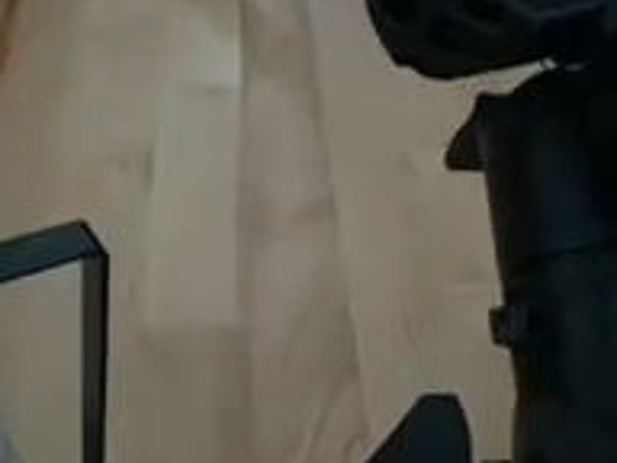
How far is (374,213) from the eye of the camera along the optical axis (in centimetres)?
56.8

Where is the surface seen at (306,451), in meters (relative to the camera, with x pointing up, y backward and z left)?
(-0.093, -0.439, 0.000)

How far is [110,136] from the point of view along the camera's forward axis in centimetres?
58.6

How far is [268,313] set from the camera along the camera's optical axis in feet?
1.636

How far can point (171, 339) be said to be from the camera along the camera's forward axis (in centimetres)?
47.7

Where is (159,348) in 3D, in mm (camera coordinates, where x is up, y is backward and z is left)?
(-53, -471, 66)

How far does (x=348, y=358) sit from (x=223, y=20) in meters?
0.303

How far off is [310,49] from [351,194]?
0.494ft

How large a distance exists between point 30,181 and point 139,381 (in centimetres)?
14.5

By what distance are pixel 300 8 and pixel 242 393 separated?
0.355 meters

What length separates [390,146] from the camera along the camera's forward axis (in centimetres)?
61.9

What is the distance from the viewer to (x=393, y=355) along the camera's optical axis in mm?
488

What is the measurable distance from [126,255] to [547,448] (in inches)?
17.25

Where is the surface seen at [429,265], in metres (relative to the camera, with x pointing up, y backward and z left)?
(-0.018, -0.543, -0.064)

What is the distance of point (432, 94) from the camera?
0.672 m

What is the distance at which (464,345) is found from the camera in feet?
1.640

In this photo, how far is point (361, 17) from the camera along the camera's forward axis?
0.735m
